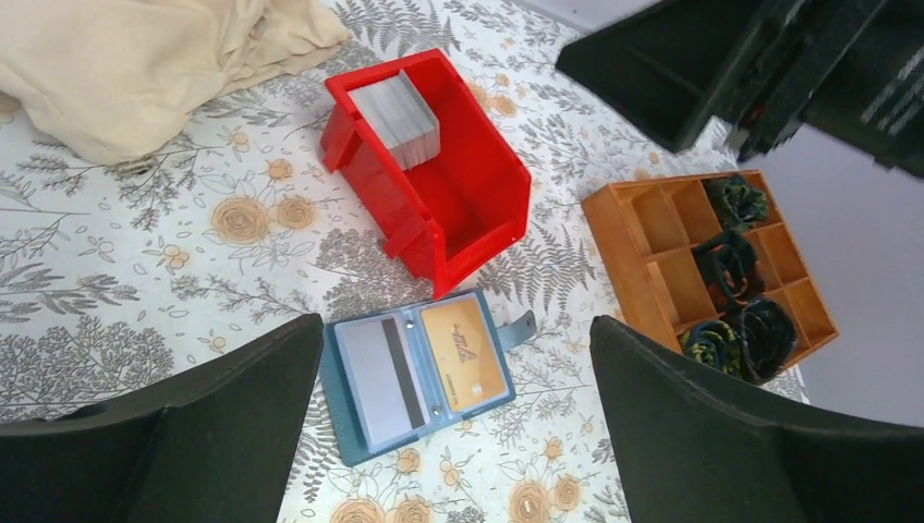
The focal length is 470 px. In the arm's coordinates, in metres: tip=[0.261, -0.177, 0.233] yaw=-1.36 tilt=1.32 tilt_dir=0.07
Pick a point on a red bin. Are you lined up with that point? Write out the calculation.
Red bin: at (447, 207)
Spot straight below the gripper: (309, 403)
Gap right in the picture ≈ 0.104 m
Gap up in the picture ≈ 0.186 m
Picture right, in the arm's axes = (cos(yaw), sin(yaw)) = (cos(-1.36), sin(-1.36)) = (0.209, -0.978)
Picture up, in the arm's axes = (-sin(yaw), cos(yaw)) = (0.978, 0.209)
Move = gap right * picture right + gap up * picture up = 0.104 * (0.209, -0.978) + 0.186 * (0.978, 0.209) = (0.204, -0.063) m
Goal = tip + move = (0.261, -0.177) + (0.204, -0.063) = (0.465, -0.240) m
Distance to move = sqrt(0.204^2 + (-0.063)^2) = 0.214 m
Lined up (within 0.02 m)? 0.214 >= 0.02, so no
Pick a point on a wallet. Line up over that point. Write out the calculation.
Wallet: at (415, 373)
Spot straight below the gripper: (309, 403)
Gap right in the picture ≈ 0.076 m
Gap up in the picture ≈ 0.027 m
Picture right, in the arm's axes = (cos(yaw), sin(yaw)) = (cos(-1.36), sin(-1.36)) = (0.209, -0.978)
Picture up, in the arm's axes = (-sin(yaw), cos(yaw)) = (0.978, 0.209)
Move = gap right * picture right + gap up * picture up = 0.076 * (0.209, -0.978) + 0.027 * (0.978, 0.209) = (0.042, -0.069) m
Goal = tip + move = (0.261, -0.177) + (0.042, -0.069) = (0.303, -0.246) m
Distance to move = sqrt(0.042^2 + (-0.069)^2) = 0.081 m
Lined up to begin with (within 0.02 m)? 0.081 >= 0.02, so no
